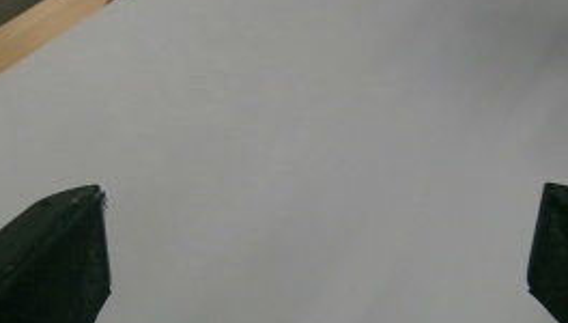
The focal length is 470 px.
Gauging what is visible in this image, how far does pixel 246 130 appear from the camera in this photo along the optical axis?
31.6 centimetres

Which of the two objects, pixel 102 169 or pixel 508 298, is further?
pixel 102 169

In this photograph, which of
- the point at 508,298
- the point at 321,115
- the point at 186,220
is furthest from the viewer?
the point at 321,115

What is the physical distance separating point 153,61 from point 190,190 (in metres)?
0.132

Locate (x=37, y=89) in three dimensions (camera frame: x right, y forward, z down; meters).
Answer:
(-0.190, 0.355, -0.056)

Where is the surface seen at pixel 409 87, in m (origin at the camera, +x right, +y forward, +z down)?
(0.087, 0.331, -0.051)

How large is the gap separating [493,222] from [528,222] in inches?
0.72

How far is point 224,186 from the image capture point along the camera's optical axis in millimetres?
289

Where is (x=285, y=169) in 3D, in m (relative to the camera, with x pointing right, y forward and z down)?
(0.000, 0.294, 0.005)

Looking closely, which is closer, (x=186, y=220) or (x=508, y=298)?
(x=508, y=298)

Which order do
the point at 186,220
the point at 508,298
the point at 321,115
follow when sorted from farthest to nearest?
the point at 321,115
the point at 186,220
the point at 508,298

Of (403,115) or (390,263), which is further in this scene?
(403,115)

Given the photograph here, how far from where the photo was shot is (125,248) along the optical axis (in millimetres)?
266

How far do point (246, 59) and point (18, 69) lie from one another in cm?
18.6

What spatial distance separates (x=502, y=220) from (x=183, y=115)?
0.213 metres

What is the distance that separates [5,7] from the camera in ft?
4.633

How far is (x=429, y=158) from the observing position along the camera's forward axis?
0.959ft

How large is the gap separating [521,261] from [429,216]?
5.2 cm

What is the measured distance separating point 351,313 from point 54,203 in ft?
0.606

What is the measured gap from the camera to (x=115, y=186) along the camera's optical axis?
0.963 ft

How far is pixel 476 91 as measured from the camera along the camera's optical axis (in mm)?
325

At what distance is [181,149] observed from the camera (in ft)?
1.012

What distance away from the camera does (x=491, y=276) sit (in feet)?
0.798
